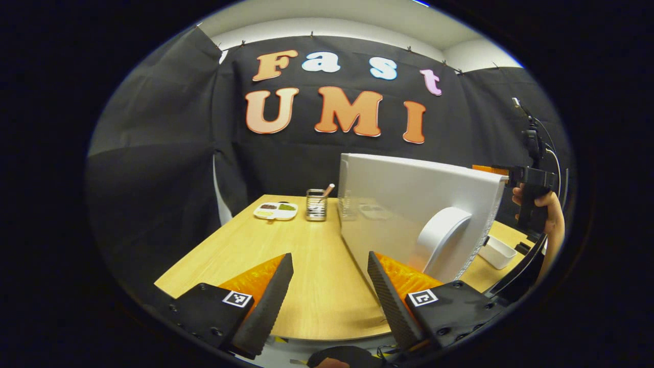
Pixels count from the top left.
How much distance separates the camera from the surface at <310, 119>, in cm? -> 83 centimetres.
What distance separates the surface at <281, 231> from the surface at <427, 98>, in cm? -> 115 centimetres.
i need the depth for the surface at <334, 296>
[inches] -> 9 inches.
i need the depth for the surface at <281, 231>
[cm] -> 49 centimetres.
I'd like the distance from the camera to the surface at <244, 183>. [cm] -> 105 centimetres.
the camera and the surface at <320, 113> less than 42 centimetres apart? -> No.
